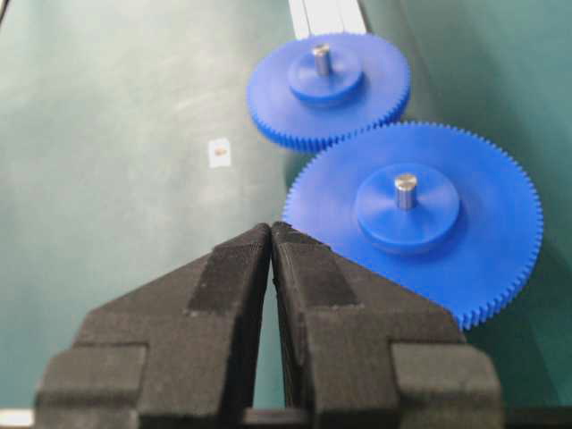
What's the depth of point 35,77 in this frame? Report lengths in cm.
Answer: Around 55.7cm.
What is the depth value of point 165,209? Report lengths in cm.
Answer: Around 43.1cm.
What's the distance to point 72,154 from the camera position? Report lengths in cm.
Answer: Around 48.4cm.
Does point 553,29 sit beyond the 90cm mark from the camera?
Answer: No.
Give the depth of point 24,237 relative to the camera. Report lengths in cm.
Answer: Around 44.0cm.
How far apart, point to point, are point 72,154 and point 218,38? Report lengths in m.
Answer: Around 0.172m.
